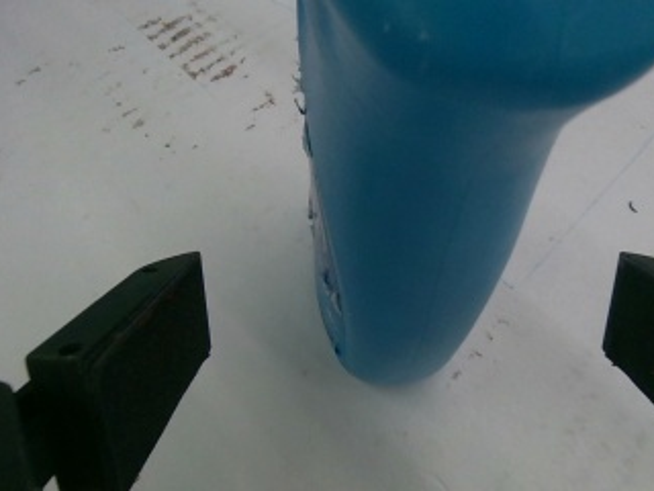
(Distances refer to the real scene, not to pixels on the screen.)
How far is it from the spot at (403, 363) over to the spot at (509, 365)?
I'd say 5.6 cm.
Depth reading at the spot at (170, 449)?
Depth: 15.9 cm.
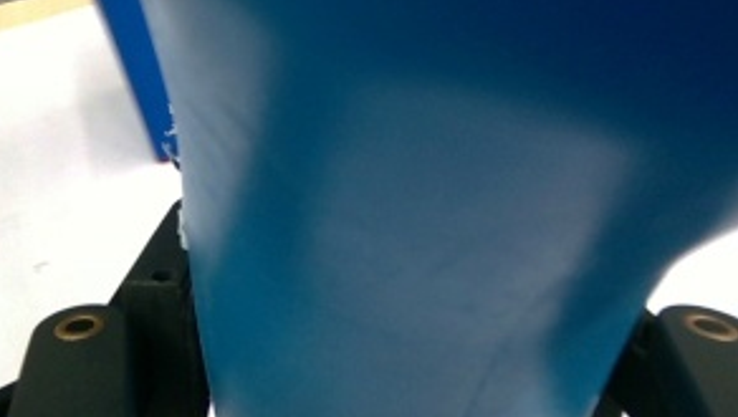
How far is it from the spot at (16, 41) over to the spot at (653, 377)?
I'd say 52.4 cm.
Depth reading at the spot at (16, 41)?
Depth: 43.7 cm.
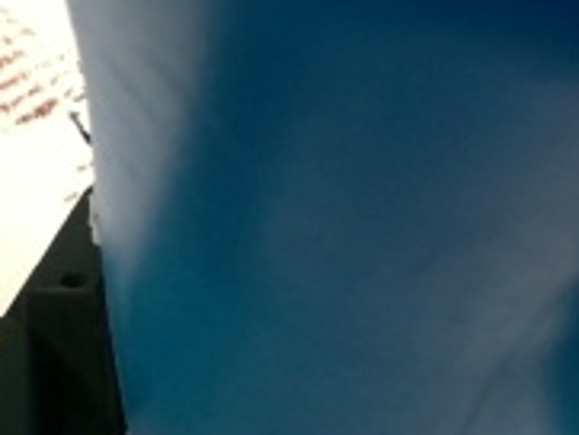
How far is it from the spot at (4, 215) over to the spot at (340, 375)?
I'd say 16.8 cm.
Depth reading at the spot at (340, 375)?
Depth: 6.5 cm.
